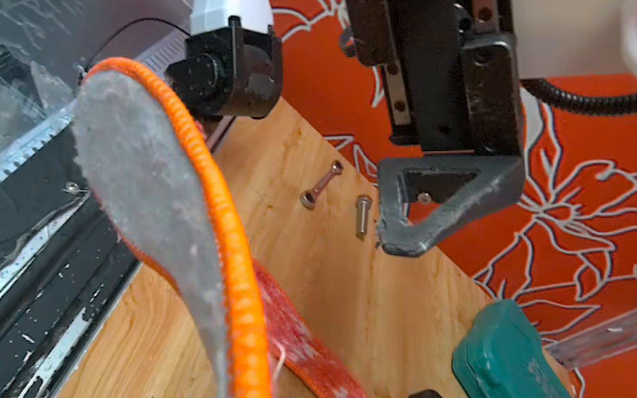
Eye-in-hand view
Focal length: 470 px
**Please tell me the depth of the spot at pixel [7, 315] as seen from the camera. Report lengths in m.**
0.285m

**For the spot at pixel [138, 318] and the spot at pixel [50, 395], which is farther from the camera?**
the spot at pixel [138, 318]

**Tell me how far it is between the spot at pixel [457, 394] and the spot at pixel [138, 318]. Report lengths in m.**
0.417m

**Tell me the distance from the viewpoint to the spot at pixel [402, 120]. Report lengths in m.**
0.269m

